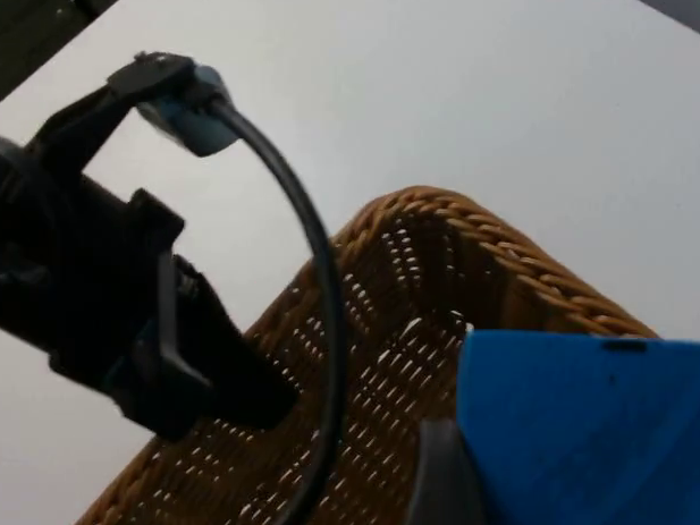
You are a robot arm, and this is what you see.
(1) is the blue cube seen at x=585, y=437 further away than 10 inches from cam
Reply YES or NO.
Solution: NO
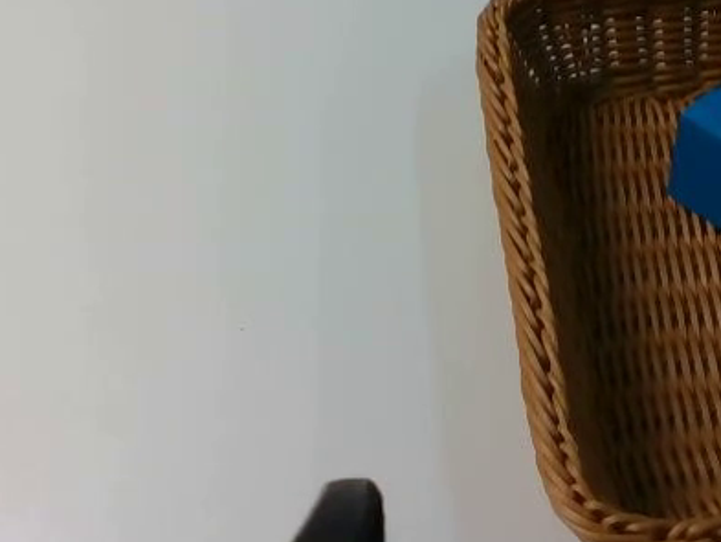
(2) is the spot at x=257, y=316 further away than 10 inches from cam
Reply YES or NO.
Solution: YES
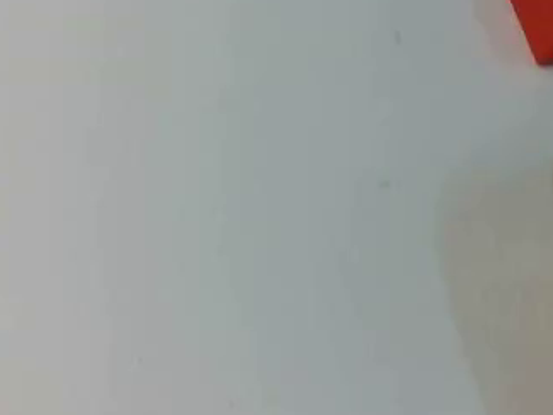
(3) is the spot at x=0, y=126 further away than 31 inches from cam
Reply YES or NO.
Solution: NO
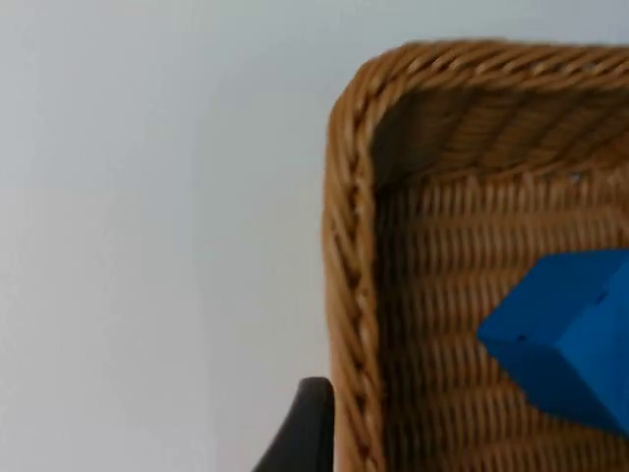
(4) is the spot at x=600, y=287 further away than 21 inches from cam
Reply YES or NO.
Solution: NO
